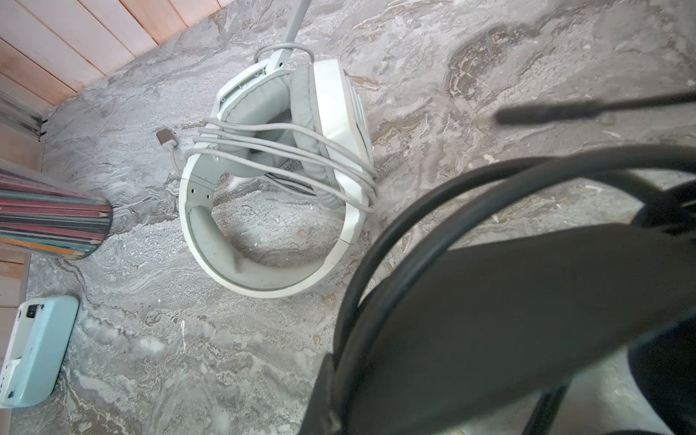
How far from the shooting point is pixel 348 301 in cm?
7.7

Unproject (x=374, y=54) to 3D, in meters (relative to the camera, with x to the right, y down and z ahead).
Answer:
(0.032, -0.193, 0.320)

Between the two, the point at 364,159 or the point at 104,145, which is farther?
the point at 104,145

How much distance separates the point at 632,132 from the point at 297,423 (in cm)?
37.7

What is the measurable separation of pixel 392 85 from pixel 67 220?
0.411 metres

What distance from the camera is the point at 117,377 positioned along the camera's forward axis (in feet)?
0.819

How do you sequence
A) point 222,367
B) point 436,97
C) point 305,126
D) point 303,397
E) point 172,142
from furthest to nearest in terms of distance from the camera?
point 172,142
point 436,97
point 222,367
point 303,397
point 305,126

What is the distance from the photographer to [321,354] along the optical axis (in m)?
0.217

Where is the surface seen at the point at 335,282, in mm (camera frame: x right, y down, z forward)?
(-12, 59, 236)

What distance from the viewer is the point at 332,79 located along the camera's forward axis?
184 millimetres

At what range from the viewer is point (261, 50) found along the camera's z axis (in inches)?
13.49

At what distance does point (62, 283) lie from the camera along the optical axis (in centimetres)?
30.6

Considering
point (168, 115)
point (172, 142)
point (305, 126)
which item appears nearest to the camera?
point (305, 126)

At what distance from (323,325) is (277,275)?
6.3 cm

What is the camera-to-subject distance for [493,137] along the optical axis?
25.2 cm

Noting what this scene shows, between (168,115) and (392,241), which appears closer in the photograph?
(392,241)

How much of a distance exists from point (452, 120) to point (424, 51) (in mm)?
100

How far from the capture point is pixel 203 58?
0.392 metres

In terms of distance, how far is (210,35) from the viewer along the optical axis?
16.03 inches

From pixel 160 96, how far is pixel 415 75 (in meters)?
0.383

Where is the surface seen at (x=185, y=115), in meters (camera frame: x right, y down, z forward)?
(-0.238, -0.139, 0.358)

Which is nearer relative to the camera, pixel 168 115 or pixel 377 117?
pixel 377 117

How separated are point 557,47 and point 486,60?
6.8cm
